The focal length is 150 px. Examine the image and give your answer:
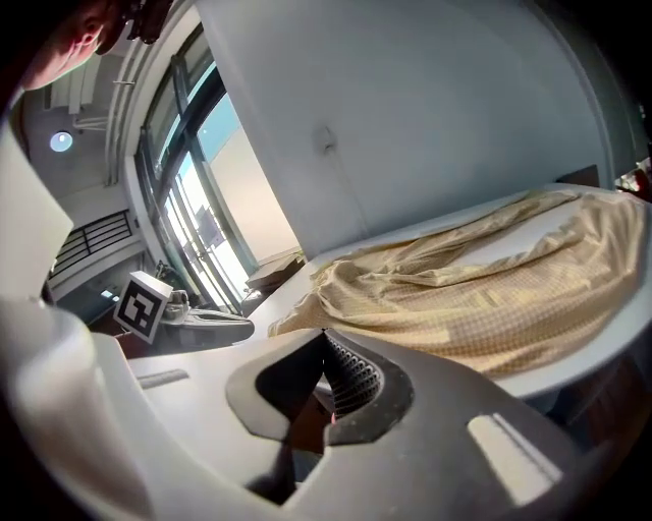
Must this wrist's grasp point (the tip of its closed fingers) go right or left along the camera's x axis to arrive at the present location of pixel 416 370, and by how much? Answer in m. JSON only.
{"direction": "right", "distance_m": 0.045}

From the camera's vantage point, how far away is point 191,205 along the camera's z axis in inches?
62.45

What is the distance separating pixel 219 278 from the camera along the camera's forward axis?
1.903 m

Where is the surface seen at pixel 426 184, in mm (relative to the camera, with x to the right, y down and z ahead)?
(420, -296, 544)

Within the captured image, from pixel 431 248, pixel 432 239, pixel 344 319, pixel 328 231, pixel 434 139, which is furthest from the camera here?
pixel 328 231

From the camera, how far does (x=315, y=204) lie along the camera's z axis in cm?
75.6

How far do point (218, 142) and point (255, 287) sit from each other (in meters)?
1.526

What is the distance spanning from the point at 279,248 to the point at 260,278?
664mm

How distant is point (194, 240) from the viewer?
1.808 meters

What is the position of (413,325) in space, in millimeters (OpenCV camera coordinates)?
(103, 82, 158)

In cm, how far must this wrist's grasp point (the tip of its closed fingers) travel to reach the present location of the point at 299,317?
17.7

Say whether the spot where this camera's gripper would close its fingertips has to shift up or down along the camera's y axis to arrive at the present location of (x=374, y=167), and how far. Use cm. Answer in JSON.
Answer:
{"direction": "up", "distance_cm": 43.4}

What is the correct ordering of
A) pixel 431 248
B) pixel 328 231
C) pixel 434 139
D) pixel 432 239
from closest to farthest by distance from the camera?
1. pixel 431 248
2. pixel 432 239
3. pixel 434 139
4. pixel 328 231

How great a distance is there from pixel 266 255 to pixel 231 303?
3.925 feet

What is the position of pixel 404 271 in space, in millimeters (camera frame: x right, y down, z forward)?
(150, 30, 272)

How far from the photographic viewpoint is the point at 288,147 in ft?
2.222

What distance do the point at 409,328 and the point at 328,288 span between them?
0.598 feet

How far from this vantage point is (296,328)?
0.256 m

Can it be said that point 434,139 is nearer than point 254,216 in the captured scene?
Yes

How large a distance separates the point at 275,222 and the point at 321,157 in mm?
752

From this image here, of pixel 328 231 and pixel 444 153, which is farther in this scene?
pixel 328 231

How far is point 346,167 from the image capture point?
0.637 metres

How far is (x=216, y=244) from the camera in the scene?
5.389ft

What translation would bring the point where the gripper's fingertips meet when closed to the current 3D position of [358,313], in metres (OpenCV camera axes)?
(0.058, 0.039, 0.122)

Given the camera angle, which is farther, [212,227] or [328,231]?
[212,227]

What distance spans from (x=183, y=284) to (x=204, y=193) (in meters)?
1.830

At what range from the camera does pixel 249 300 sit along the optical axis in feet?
2.623
